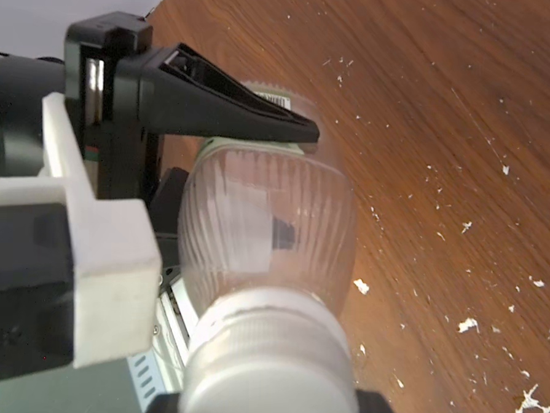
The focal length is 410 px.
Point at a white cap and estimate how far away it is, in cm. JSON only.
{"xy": [268, 400], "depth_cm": 8.1}
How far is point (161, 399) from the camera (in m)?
0.09
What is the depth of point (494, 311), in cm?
29.9
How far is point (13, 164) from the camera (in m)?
0.16
